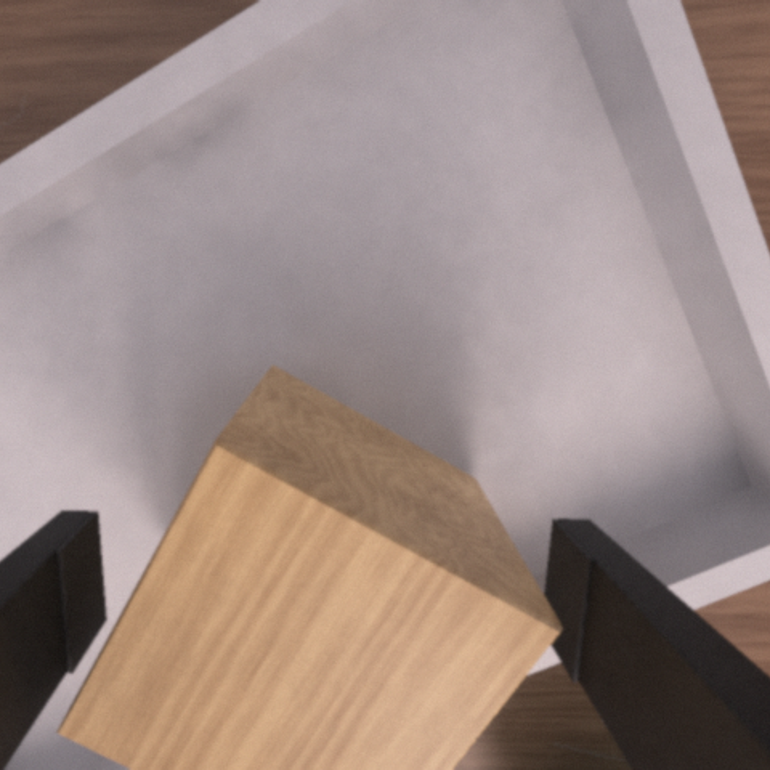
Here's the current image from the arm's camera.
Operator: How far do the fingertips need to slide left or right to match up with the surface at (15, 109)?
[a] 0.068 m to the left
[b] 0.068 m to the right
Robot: [a]
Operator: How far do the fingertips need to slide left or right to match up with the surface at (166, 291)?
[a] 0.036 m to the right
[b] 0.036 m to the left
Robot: [b]
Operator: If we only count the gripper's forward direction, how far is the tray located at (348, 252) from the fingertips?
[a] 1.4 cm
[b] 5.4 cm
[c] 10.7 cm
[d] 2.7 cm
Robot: [d]
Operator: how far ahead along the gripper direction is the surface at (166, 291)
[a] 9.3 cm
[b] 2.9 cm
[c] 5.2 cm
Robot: [b]
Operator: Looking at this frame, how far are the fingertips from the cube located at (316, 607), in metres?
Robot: 0.029 m
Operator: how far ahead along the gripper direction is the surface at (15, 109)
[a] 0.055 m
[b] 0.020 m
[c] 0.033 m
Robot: [c]
